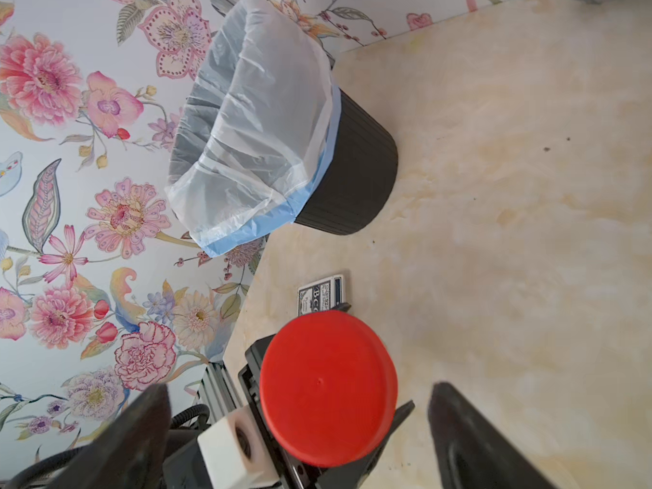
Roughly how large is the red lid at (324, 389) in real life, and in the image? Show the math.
Real span: about 6.7 cm
Opposite edges: (261, 406), (395, 370)
Span in pixels = sqrt((395 - 261)^2 + (406 - 370)^2) = 139 px
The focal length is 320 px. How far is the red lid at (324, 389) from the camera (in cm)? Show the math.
Depth = focal length * real span / span in pixels = 320 * 6.7 / 139 = 15.4 cm
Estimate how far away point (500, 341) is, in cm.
31.2
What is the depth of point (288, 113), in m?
0.33
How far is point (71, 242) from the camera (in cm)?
61.9
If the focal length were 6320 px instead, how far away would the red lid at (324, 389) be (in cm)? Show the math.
Depth = focal length * real span / span in pixels = 6320 * 6.7 / 139 = 304.6 cm
